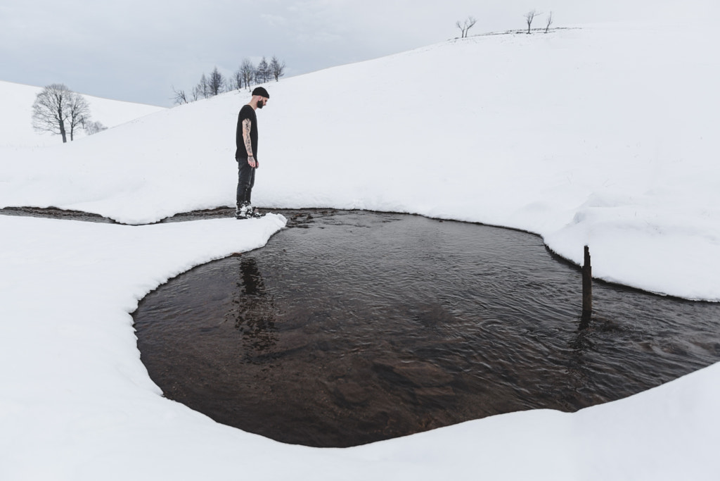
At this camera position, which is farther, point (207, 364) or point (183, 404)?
point (207, 364)

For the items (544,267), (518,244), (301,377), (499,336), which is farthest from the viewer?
(518,244)

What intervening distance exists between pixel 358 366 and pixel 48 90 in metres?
75.3

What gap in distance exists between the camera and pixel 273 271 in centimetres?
700

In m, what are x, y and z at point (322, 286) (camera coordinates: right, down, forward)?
(-0.75, 0.91, 6.26)

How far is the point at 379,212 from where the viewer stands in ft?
46.8

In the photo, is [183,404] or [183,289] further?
[183,289]

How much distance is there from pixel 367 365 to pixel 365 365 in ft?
0.10

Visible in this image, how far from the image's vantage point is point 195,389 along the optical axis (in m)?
3.50

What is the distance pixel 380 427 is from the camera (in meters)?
3.07

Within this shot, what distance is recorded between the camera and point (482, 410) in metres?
3.29

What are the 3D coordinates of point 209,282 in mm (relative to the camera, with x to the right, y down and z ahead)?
(-3055, 840, 6387)

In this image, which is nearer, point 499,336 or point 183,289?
point 499,336

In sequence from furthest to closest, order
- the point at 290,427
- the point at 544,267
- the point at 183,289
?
the point at 544,267 → the point at 183,289 → the point at 290,427

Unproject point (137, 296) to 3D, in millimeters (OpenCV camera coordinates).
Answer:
(-3890, 971, 5512)

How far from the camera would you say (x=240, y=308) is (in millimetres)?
5324

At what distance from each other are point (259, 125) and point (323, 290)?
2864 centimetres

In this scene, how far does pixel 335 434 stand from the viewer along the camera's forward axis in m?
2.97

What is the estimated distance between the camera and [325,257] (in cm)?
794

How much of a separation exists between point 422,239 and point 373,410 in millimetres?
7017

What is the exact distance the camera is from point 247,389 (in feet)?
11.5

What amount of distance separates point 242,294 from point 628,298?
23.6ft

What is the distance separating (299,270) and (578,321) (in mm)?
5310
